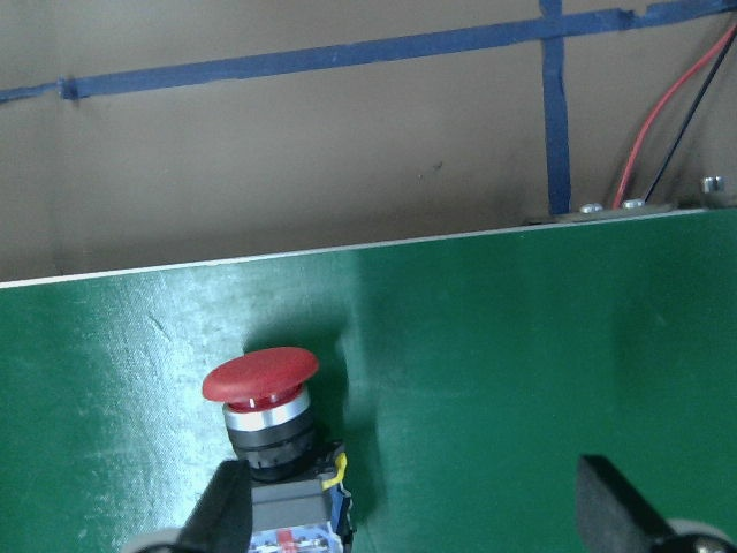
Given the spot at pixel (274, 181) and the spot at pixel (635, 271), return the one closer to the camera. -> spot at pixel (635, 271)
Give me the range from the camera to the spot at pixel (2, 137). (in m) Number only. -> 0.279
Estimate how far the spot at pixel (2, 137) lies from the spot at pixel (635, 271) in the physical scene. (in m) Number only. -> 0.308
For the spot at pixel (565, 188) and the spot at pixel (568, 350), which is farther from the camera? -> spot at pixel (565, 188)
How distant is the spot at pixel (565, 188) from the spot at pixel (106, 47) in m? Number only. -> 0.237
